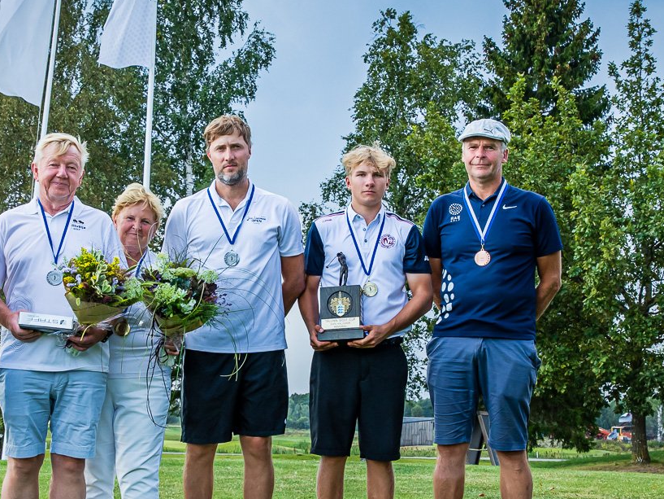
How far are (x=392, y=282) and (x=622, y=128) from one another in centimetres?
2068

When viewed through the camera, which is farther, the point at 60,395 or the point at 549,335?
the point at 549,335

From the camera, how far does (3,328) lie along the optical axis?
443cm

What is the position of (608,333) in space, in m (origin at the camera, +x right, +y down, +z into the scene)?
(6.03, 1.85, 21.24)

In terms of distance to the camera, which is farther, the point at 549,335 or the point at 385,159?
the point at 549,335

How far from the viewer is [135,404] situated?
457cm

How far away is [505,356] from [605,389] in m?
19.2

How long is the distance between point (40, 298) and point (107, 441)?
83 cm

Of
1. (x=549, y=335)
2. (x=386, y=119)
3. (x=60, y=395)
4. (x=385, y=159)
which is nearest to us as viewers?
(x=60, y=395)

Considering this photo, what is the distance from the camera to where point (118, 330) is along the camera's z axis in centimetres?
448

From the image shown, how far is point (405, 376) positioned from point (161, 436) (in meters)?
1.36

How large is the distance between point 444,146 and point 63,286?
835 inches

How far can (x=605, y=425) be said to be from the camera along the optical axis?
246 feet

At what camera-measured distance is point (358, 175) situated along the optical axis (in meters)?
5.08

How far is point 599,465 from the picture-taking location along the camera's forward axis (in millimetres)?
20795

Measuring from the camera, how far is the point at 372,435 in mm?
4922

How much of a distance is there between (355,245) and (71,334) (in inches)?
64.7

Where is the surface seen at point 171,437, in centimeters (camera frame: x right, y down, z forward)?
(-611, 718, 3493)

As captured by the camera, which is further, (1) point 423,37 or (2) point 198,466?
(1) point 423,37

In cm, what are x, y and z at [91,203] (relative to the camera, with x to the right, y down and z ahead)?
(-559, -106, 2110)

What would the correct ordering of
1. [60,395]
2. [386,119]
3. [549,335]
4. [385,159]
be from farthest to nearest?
1. [386,119]
2. [549,335]
3. [385,159]
4. [60,395]

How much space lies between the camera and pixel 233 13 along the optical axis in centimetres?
2576

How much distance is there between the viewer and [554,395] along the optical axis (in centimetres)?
2492
